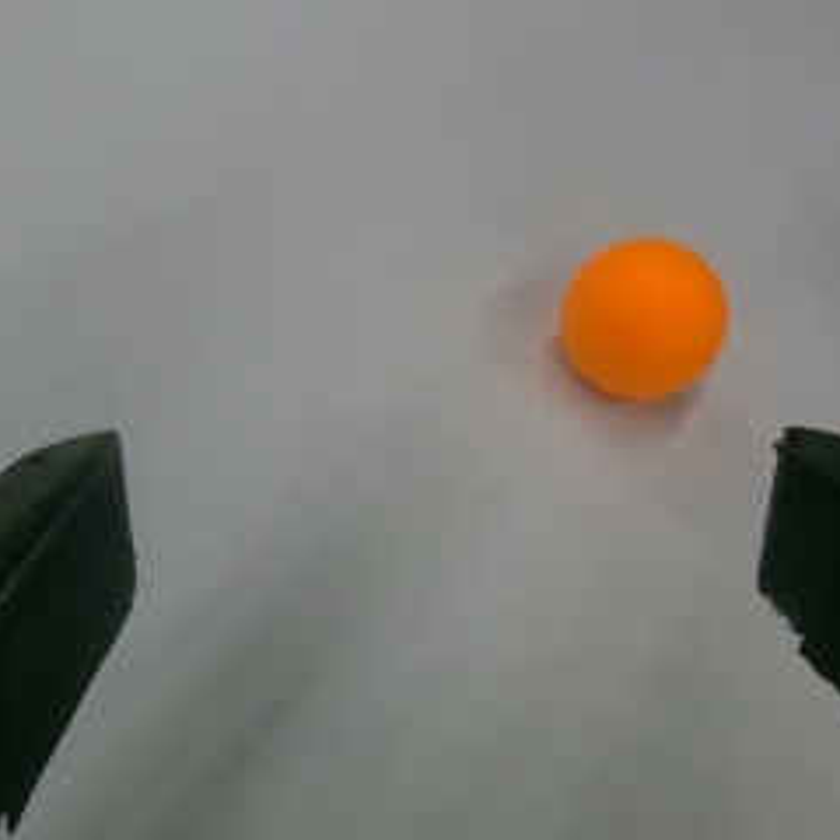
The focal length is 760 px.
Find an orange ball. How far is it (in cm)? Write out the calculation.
Pixel: (645, 295)
Endpoints: (561, 318), (726, 318)
Apparent size = 726 - 561 = 165 px
True size ≈ 3.8 cm
Distance = focal length × true size / apparent size = 760 × 3.8 / 165 = 17.5 cm
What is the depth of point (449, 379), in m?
0.20
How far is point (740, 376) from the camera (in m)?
0.21
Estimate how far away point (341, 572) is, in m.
0.16
